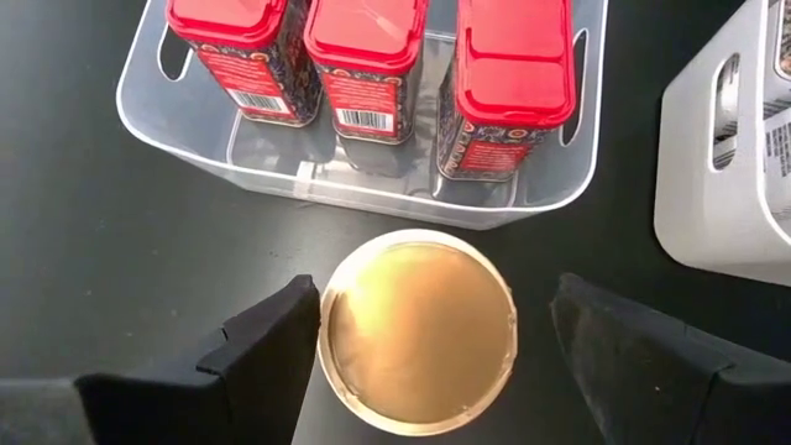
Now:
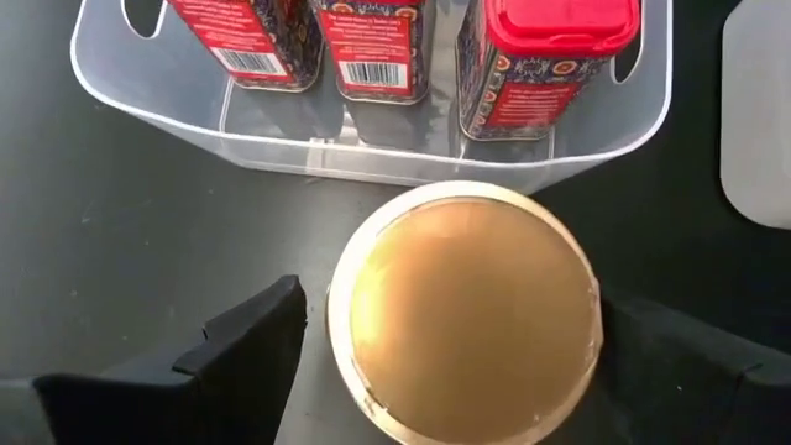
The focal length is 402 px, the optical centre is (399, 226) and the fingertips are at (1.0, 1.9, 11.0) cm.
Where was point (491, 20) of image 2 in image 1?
[459, 95]
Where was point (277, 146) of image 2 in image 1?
[279, 179]
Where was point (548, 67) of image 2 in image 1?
[504, 132]
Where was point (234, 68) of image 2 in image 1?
[244, 104]
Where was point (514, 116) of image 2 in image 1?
[480, 164]
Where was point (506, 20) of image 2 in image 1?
[470, 96]
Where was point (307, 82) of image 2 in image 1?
[306, 119]
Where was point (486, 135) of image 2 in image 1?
[458, 175]
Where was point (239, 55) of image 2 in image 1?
[250, 95]
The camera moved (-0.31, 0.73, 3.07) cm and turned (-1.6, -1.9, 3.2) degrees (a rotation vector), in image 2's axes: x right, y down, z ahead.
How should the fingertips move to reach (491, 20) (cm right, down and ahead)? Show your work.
In image 1: (459, 95)
Lens distortion: small
Without the rotation = (459, 95) rotated by (1.6, 1.9, -3.2) degrees = (465, 78)
Parallax in y = 78 - 20 = 58 px
Pixels from centre = 78 - 226 = -148 px
Depth = (focal length * move down - pixels from centre * move ahead) / parallax = (402 * 0.73 - (-148) * 3.07) / 58 = (293.46 - (-454.36)) / 58 = 747.82 / 58 = 12.9 cm
Right of the camera = (x - centre x) * depth / focal length = (491 - 399) * 12.9 / 402 = 3.0 cm
Down from the camera = (y - centre y) * depth / focal length = (20 - 226) * 12.9 / 402 = -6.6 cm
From the fingertips = (right, down, depth) - fingertips = (3.0, -6.6, 12.9) - (1.0, 1.9, 11.0) = (2.0, -8.5, 1.9) cm
Between the fingers? no
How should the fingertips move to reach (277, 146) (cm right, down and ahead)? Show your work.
In image 1: (279, 179)
Lens distortion: small
Without the rotation = (279, 179) rotated by (1.6, 1.9, -3.2) degrees = (290, 174)
Parallax in y = 174 - 146 = 28 px
Pixels from centre = 174 - 226 = -52 px
Depth = (focal length * move down - pixels from centre * move ahead) / parallax = (402 * 0.73 - (-52) * 3.07) / 28 = (293.46 - (-159.64)) / 28 = 453.1 / 28 = 16.2 cm
Right of the camera = (x - centre x) * depth / focal length = (277 - 399) * 16.2 / 402 = -4.9 cm
Down from the camera = (y - centre y) * depth / focal length = (146 - 226) * 16.2 / 402 = -3.2 cm
From the fingertips = (right, down, depth) - fingertips = (-4.9, -3.2, 16.2) - (1.0, 1.9, 11.0) = (-5.9, -5.1, 5.2) cm
Between the fingers? no
